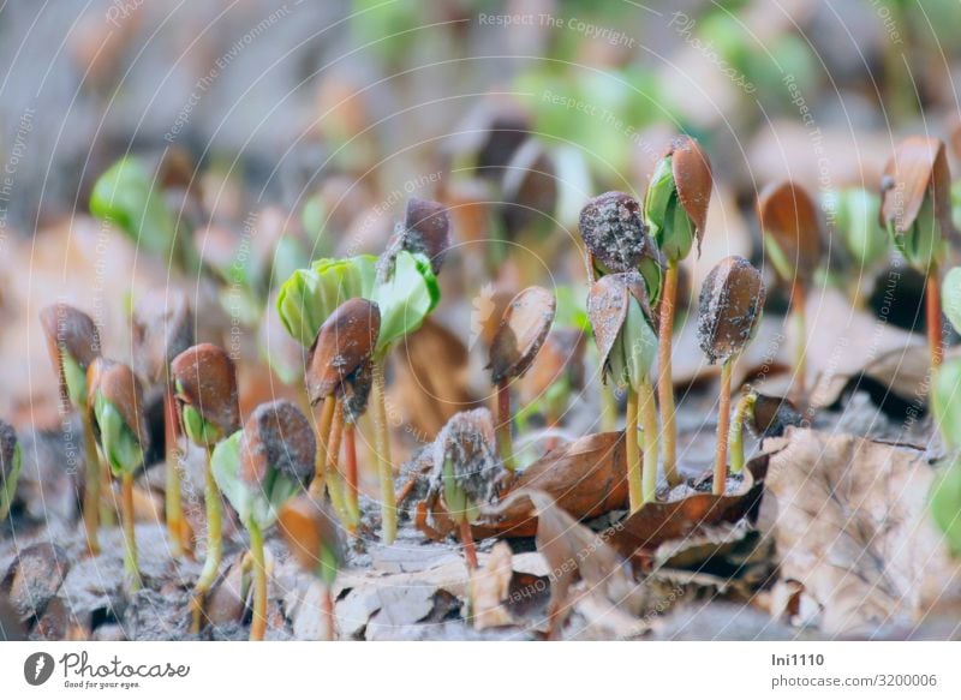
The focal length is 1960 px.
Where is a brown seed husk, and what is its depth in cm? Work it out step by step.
Position in the image: (692, 180)
Edges: (684, 136), (699, 253)
Size in pixels = √((699 - 684)² + (253 - 136)²) = 118 px
Real size ≈ 1.5 cm
Depth = focal length × real size / size in pixels = 1960 × 1.5 / 118 = 24.9 cm
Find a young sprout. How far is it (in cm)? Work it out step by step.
Position in the image: (675, 244)
Edges: (668, 482), (682, 136)
Size in pixels = √((682 - 668)² + (482 - 136)²) = 346 px
Real size ≈ 4.5 cm
Depth = focal length × real size / size in pixels = 1960 × 4.5 / 346 = 25.5 cm
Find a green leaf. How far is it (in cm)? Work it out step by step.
Position in the image: (405, 299)
Edges: (382, 354), (423, 256)
Size in pixels = √((423 - 382)² + (354 - 256)²) = 106 px
Real size ≈ 1.4 cm
Depth = focal length × real size / size in pixels = 1960 × 1.4 / 106 = 25.9 cm
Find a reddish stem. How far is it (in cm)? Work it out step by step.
Position in the image: (933, 318)
Edges: (932, 267), (936, 366)
Size in pixels = √((936 - 932)² + (366 - 267)²) = 99 px
Real size ≈ 1.3 cm
Depth = focal length × real size / size in pixels = 1960 × 1.3 / 99 = 25.7 cm
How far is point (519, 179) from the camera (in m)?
0.259
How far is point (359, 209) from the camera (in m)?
0.260
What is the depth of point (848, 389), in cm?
26.0
